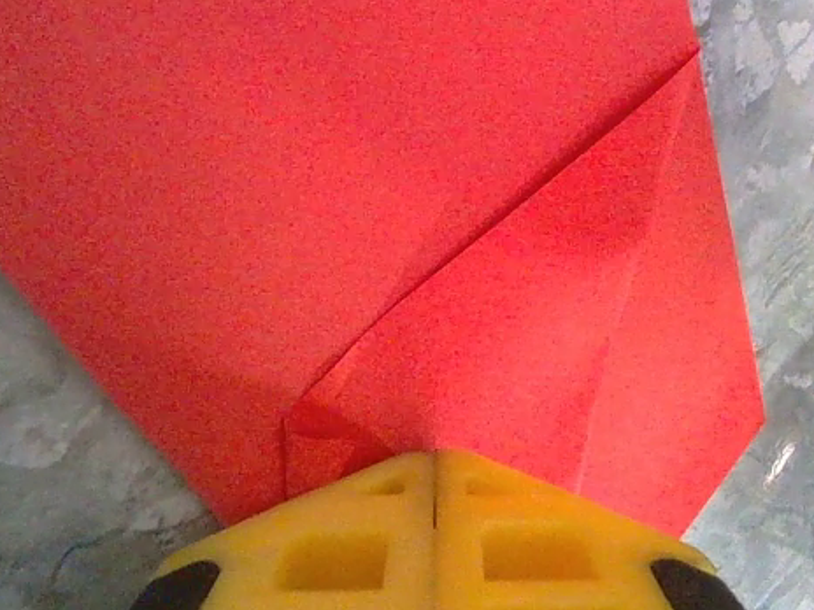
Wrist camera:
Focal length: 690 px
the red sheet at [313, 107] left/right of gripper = left
